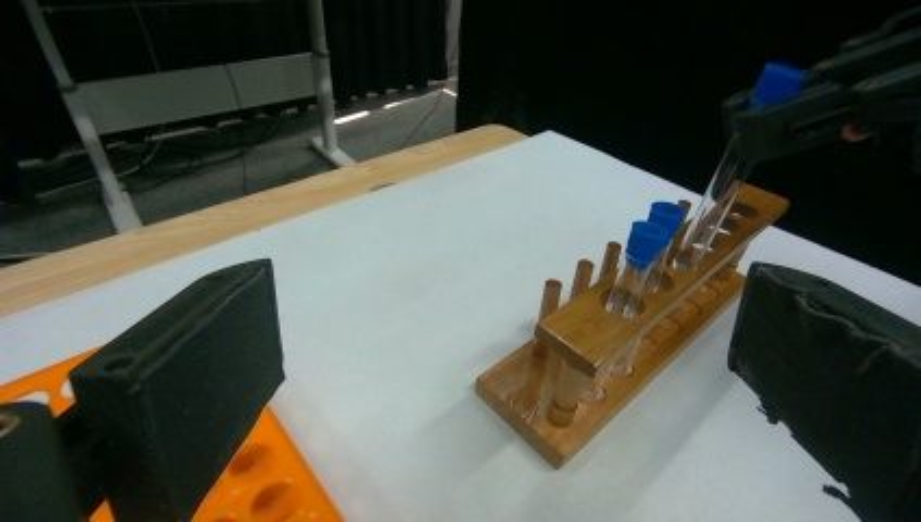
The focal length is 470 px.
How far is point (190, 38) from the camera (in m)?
1.741
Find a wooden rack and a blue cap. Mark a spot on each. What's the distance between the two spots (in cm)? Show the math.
Wooden rack: at (563, 399), depth ≈ 24.9 cm
Blue cap: at (780, 79), depth ≈ 20.4 cm
Offset in the image plane ≈ 17.4 cm
Depth offset = 24.9 − 20.4 = 4.5 cm
Total distance = √(offset in the image plane² + depth offset²) = √(17.4² + 4.5²) = 18.0 cm
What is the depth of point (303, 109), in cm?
224.8
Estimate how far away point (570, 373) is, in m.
0.236
